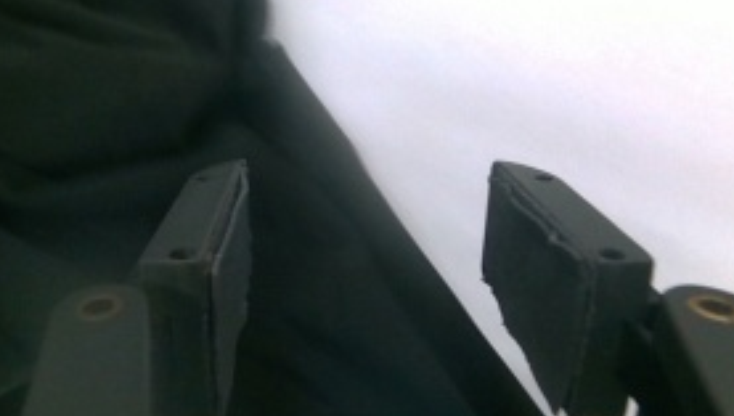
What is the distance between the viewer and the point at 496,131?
17.9 centimetres

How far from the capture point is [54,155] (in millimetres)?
153

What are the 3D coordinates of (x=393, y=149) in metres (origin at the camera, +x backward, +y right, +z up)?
(-0.174, 0.008, 0.018)

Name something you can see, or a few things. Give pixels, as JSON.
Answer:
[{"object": "cloth", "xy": [25, 75]}]

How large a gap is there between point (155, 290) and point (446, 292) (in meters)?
0.08

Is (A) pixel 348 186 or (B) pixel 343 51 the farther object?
(B) pixel 343 51

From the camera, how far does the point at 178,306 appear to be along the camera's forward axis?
0.07 metres

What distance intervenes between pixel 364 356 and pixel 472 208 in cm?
5.8

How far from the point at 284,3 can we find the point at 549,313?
0.16 metres

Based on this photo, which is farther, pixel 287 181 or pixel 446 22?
pixel 446 22

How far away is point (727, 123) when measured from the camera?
18.2cm

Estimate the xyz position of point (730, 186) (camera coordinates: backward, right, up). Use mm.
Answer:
(-171, 102, 6)

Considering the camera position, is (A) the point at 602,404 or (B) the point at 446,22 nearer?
(A) the point at 602,404

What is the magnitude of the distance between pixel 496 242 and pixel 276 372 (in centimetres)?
6.2

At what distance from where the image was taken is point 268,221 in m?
0.15

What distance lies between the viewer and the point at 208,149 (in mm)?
161

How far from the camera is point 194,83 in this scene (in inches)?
6.43

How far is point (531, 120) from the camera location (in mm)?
181
